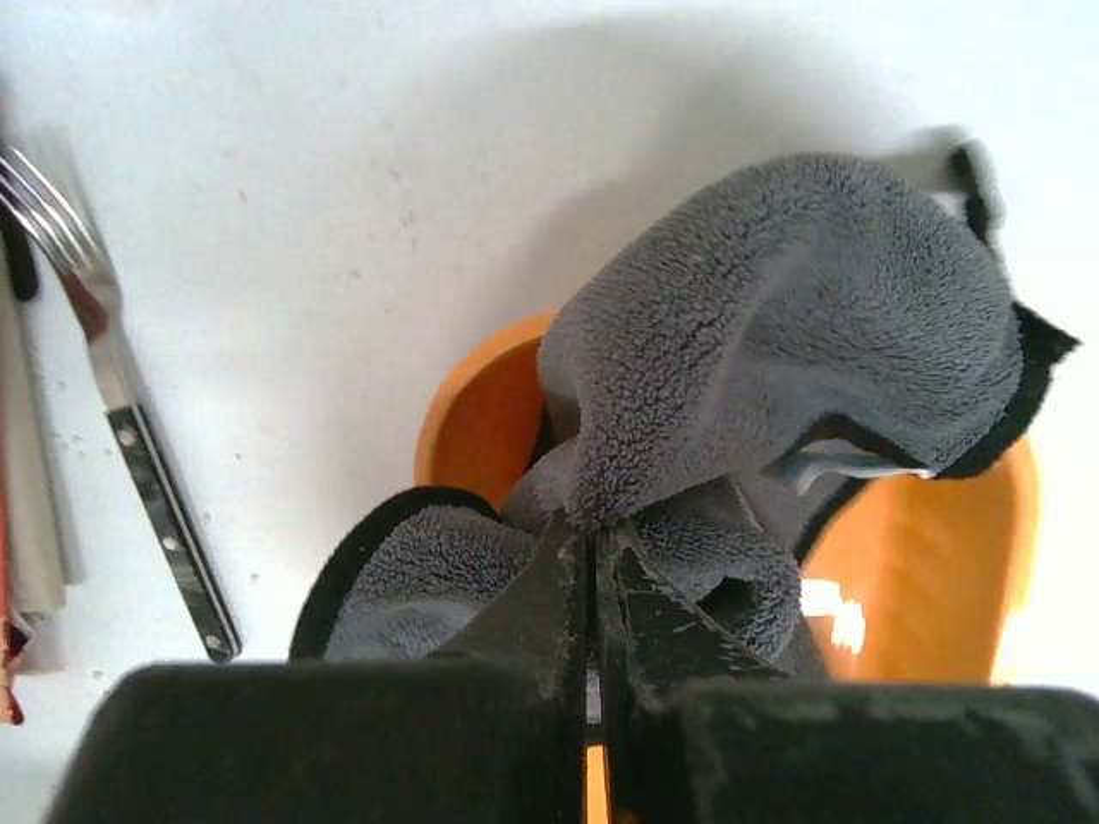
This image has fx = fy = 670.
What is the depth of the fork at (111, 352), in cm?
26.9
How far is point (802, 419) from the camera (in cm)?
15.9
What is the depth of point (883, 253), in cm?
14.1
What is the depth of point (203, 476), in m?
0.281
